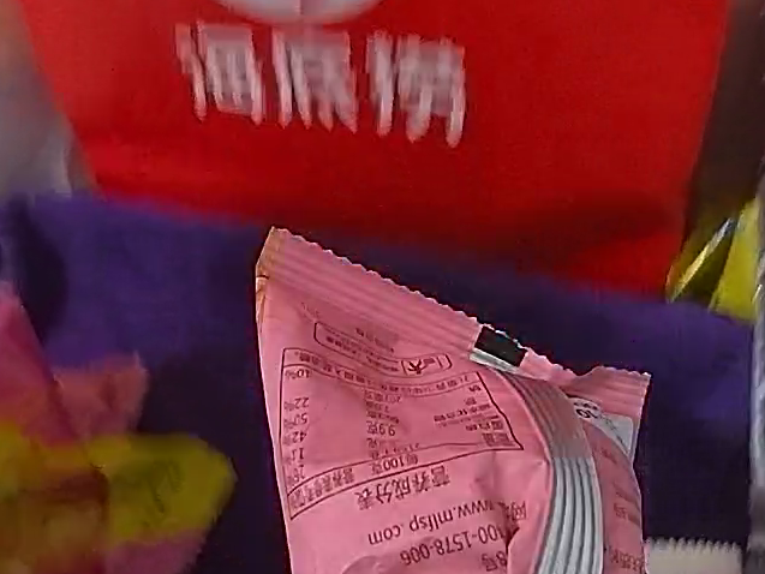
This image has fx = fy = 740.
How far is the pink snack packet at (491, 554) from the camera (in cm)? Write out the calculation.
Real size ≈ 4.5 cm
Endpoints: (289, 555), (642, 554)
Apparent size = √((642 - 289)² + (555 - 554)²) = 353 px
Distance = focal length · real size / apparent size = 740 · 4.5 / 353 = 9.4 cm
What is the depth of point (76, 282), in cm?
25.5
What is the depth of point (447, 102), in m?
0.193
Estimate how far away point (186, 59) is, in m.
0.202
